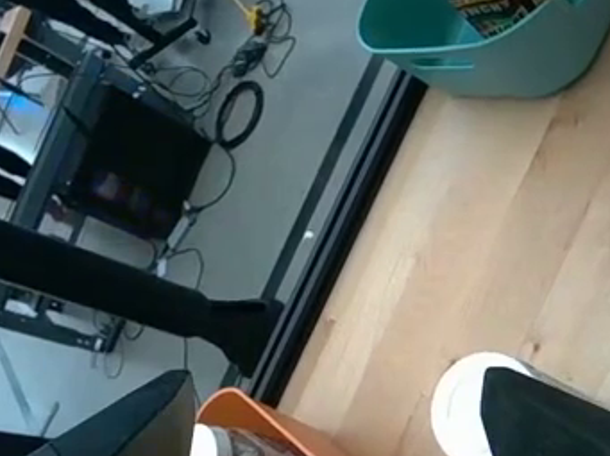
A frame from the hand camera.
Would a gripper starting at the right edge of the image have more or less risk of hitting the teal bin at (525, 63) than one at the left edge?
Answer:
more
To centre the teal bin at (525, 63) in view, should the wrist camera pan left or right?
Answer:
right
